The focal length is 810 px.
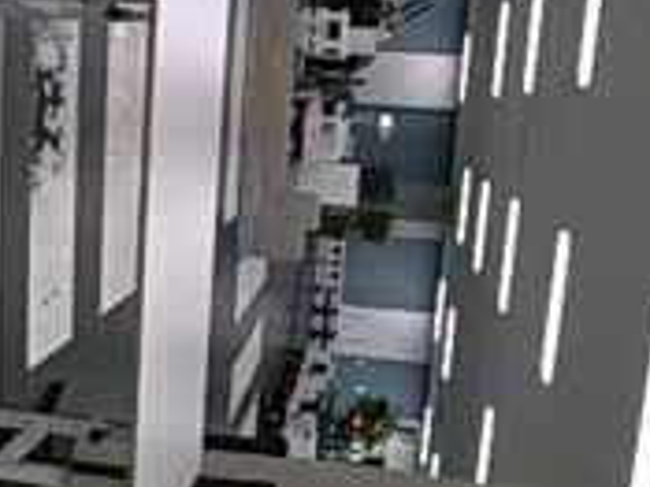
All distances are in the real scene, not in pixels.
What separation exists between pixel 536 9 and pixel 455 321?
3.840 m

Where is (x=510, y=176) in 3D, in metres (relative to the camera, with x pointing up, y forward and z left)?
(0.712, 8.809, -1.944)

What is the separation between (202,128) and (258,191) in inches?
206.21

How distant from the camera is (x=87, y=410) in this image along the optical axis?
3.322 meters

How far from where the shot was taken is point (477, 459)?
8.812 m

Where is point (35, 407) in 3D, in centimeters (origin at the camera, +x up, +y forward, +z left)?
(-58.4, 277.8, 103.3)

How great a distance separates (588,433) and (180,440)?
4.247 m

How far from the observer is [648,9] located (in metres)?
5.132

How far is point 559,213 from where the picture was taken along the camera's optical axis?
6.691m

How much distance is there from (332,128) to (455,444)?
4.157 metres

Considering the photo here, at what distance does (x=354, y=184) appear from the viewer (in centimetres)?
1009.1

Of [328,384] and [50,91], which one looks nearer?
[50,91]

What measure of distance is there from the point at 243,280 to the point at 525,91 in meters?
3.493

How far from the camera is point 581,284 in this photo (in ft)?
19.422

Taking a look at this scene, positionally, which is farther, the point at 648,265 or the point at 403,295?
the point at 403,295

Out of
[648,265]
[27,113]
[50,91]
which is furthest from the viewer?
[648,265]

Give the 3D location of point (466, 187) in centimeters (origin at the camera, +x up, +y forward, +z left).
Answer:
(66.4, 980.4, -164.6)

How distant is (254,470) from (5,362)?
1.083 m

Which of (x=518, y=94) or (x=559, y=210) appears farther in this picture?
(x=518, y=94)

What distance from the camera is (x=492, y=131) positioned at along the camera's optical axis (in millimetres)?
9648

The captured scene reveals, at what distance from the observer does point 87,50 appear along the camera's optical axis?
2968 mm

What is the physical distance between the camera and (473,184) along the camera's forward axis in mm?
9756

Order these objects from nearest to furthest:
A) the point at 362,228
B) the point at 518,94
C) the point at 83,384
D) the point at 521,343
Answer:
the point at 83,384 < the point at 521,343 < the point at 518,94 < the point at 362,228
